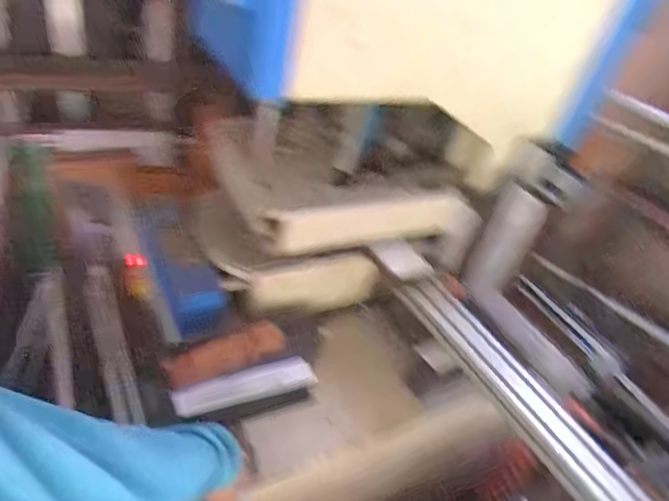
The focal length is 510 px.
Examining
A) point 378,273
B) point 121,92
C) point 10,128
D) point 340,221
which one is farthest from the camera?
point 10,128

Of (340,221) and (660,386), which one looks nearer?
(340,221)

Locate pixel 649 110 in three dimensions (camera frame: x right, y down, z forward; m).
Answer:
(0.853, -0.380, 1.381)

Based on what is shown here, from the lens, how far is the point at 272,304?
1.017 m

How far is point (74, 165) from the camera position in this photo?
61.16 inches

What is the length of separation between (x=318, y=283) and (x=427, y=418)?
32.7 centimetres

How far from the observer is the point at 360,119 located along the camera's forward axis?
0.940 meters

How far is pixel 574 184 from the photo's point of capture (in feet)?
3.719

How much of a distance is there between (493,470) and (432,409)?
26.3cm

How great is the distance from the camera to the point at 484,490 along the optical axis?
108.5cm

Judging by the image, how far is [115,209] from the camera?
1.540 metres

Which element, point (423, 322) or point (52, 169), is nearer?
point (423, 322)

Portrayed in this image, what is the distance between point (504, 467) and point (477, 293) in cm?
37.9

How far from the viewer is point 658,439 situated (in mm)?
1097

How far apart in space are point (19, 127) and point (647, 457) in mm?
1864

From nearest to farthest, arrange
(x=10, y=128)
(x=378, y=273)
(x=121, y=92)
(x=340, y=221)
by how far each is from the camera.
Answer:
(x=340, y=221) < (x=378, y=273) < (x=121, y=92) < (x=10, y=128)

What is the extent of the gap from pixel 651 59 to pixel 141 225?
168.4 cm

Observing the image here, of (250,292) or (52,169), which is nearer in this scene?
(250,292)

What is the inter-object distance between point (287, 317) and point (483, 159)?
1.878 feet

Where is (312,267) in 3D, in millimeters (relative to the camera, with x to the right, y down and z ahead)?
(-42, 33, 977)

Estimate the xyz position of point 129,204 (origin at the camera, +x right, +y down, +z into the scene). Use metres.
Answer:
(-0.606, -0.136, 1.508)

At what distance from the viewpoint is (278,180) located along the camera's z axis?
1.113m

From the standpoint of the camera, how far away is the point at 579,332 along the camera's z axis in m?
1.154
